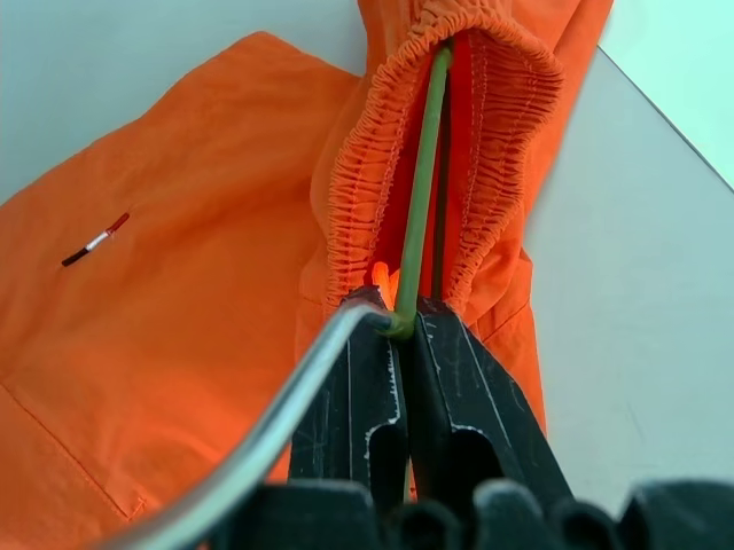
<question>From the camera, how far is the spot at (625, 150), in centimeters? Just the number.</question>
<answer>24.9</answer>
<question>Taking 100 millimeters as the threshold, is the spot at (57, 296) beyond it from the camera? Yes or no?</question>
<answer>Yes</answer>
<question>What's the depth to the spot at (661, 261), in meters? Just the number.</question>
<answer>0.239</answer>
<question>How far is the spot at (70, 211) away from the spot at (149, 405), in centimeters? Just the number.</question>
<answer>11.4</answer>
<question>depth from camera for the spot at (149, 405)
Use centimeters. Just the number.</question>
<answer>21.0</answer>
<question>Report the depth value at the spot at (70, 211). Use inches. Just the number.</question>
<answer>9.4</answer>
